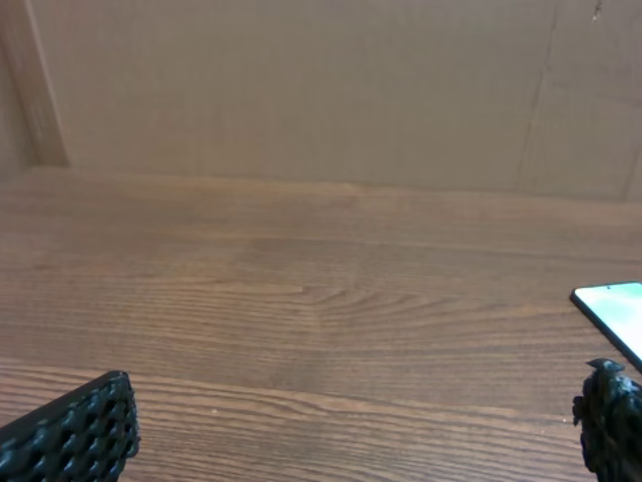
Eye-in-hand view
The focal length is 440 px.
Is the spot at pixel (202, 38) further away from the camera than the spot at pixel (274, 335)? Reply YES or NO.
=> YES
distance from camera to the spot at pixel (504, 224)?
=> That's 50.9 cm.
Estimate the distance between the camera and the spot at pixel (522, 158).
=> Depth: 56.9 cm.
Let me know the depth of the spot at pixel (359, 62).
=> Depth: 54.5 cm.
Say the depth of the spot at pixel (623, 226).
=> I'd say 49.8 cm.
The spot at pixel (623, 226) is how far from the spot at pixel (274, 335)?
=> roughly 43.6 cm
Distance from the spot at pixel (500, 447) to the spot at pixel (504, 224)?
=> It comes to 30.9 cm.
